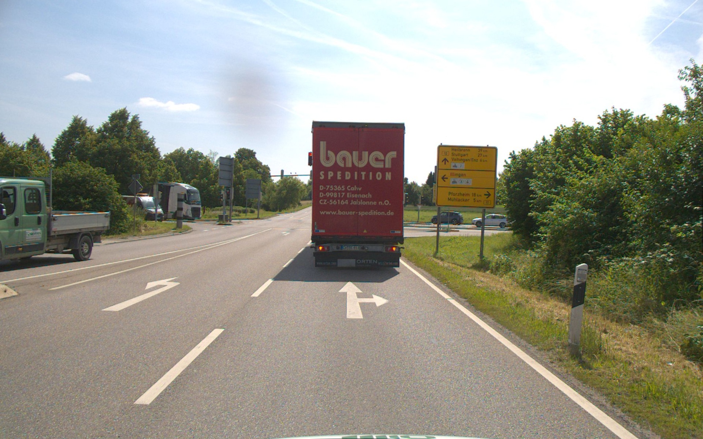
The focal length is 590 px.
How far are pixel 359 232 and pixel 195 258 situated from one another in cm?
609

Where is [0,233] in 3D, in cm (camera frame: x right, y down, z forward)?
(-835, 39, 1384)

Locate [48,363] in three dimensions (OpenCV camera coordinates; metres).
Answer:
(-3.01, 1.37, 5.76)

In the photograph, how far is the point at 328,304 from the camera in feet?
32.8

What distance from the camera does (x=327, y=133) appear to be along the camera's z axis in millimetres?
16034

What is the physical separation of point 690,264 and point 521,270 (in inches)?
277

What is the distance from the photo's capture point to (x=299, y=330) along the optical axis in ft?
25.6

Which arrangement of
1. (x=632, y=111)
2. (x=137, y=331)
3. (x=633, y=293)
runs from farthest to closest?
(x=632, y=111) → (x=633, y=293) → (x=137, y=331)

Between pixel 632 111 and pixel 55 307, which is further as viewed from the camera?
pixel 632 111

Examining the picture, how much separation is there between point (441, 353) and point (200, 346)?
2745 millimetres

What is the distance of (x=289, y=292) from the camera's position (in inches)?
456

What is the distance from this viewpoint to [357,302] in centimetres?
1038

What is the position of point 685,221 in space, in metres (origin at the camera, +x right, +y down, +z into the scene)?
(6.28, 0.11, 11.31)

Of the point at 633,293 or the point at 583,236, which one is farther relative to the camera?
the point at 583,236

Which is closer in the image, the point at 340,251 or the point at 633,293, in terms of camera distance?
the point at 633,293

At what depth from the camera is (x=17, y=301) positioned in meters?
9.35

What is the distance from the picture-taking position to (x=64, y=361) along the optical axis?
5.79 metres

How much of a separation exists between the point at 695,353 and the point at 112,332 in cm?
809

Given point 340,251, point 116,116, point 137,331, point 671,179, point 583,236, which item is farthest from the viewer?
point 116,116

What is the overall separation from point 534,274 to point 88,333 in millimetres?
12501

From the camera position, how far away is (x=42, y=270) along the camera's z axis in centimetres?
1467

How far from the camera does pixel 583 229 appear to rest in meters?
15.2

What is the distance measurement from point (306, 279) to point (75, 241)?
7921 millimetres
